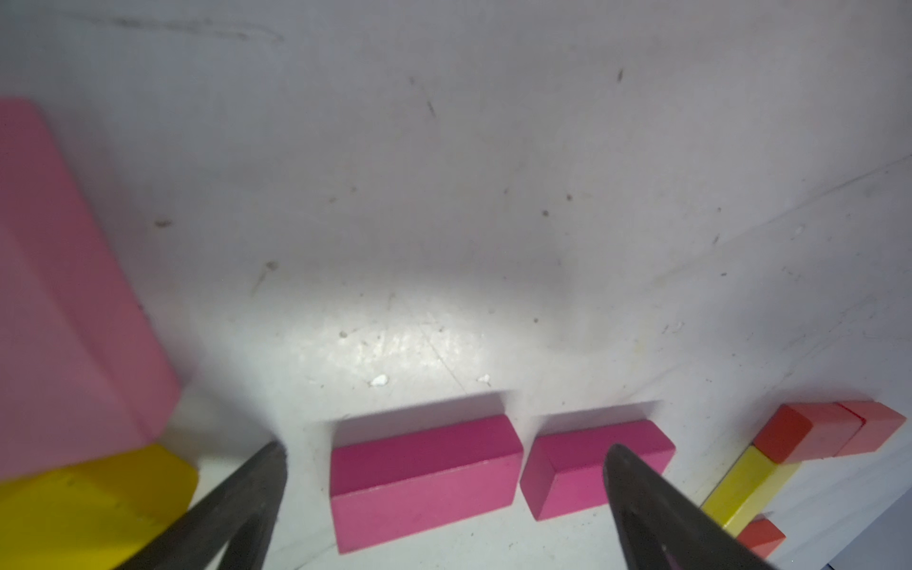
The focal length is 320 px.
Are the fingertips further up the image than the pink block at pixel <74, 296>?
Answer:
no
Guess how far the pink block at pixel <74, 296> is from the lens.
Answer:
52 mm
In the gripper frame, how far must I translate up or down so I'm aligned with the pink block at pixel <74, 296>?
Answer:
63 mm up
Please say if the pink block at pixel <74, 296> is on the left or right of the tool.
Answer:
left
